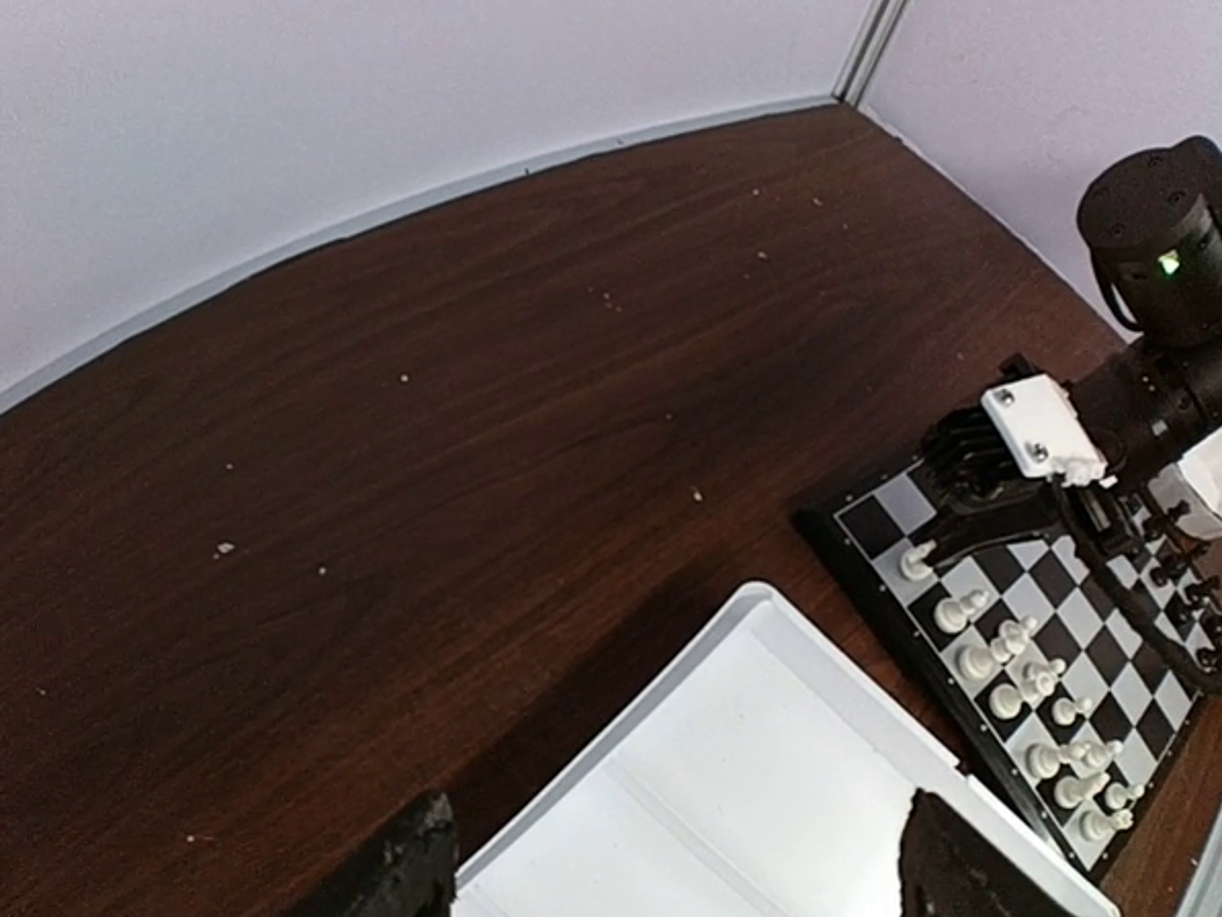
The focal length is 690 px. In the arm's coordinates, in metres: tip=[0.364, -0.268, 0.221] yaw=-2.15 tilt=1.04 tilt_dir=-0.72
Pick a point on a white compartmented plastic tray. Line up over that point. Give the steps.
White compartmented plastic tray: pixel (733, 813)
Where the gripper would land: (570, 867)
Offset right in the image ≈ 0.073 m
Offset up in the image ≈ 0.027 m
Image right, in the arm's axes = (cos(yaw), sin(yaw)) = (cos(-2.15), sin(-2.15)) = (-0.547, -0.837)
Image up, in the arm's axes = (-sin(yaw), cos(yaw)) = (0.837, -0.547)
Move = offset right * image right + offset up * image up = 0.073 * (-0.547, -0.837) + 0.027 * (0.837, -0.547) = (-0.017, -0.076) m
Goal = tip + move = (0.364, -0.268) + (-0.017, -0.076) = (0.347, -0.344) m
Length of the move = sqrt((-0.017)^2 + (-0.076)^2) = 0.078 m
Lined up before the move (within 0.02 m)? 0.078 >= 0.02, so no
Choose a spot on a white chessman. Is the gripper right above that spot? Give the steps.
White chessman: pixel (952, 615)
Where the gripper would land: (570, 867)
Offset right in the image ≈ 0.195 m
Offset up in the image ≈ 0.128 m
Image right, in the arm's axes = (cos(yaw), sin(yaw)) = (cos(-2.15), sin(-2.15)) = (-0.547, -0.837)
Image up, in the arm's axes = (-sin(yaw), cos(yaw)) = (0.837, -0.547)
Move = offset right * image right + offset up * image up = 0.195 * (-0.547, -0.837) + 0.128 * (0.837, -0.547) = (0.000, -0.233) m
Goal = tip + move = (0.364, -0.268) + (0.000, -0.233) = (0.364, -0.501) m
Length of the move = sqrt(0.000^2 + (-0.233)^2) = 0.233 m
Lined up (within 0.02 m)? 0.233 >= 0.02, so no
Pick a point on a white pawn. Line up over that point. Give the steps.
White pawn: pixel (915, 570)
Where the gripper would land: (570, 867)
Offset right in the image ≈ 0.179 m
Offset up in the image ≈ 0.156 m
Image right, in the arm's axes = (cos(yaw), sin(yaw)) = (cos(-2.15), sin(-2.15)) = (-0.547, -0.837)
Image up, in the arm's axes = (-sin(yaw), cos(yaw)) = (0.837, -0.547)
Move = offset right * image right + offset up * image up = 0.179 * (-0.547, -0.837) + 0.156 * (0.837, -0.547) = (0.033, -0.235) m
Goal = tip + move = (0.364, -0.268) + (0.033, -0.235) = (0.397, -0.503) m
Length of the move = sqrt(0.033^2 + (-0.235)^2) = 0.237 m
Lined up before the move (within 0.02 m)? 0.237 >= 0.02, so no
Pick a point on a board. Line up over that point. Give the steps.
Board: pixel (862, 529)
Where the gripper would land: (570, 867)
Offset right in the image ≈ 0.148 m
Offset up in the image ≈ 0.178 m
Image right, in the arm's axes = (cos(yaw), sin(yaw)) = (cos(-2.15), sin(-2.15)) = (-0.547, -0.837)
Image up, in the arm's axes = (-sin(yaw), cos(yaw)) = (0.837, -0.547)
Move = offset right * image right + offset up * image up = 0.148 * (-0.547, -0.837) + 0.178 * (0.837, -0.547) = (0.068, -0.221) m
Goal = tip + move = (0.364, -0.268) + (0.068, -0.221) = (0.432, -0.489) m
Length of the move = sqrt(0.068^2 + (-0.221)^2) = 0.231 m
Lined up before the move (within 0.02 m)? 0.231 >= 0.02, so no
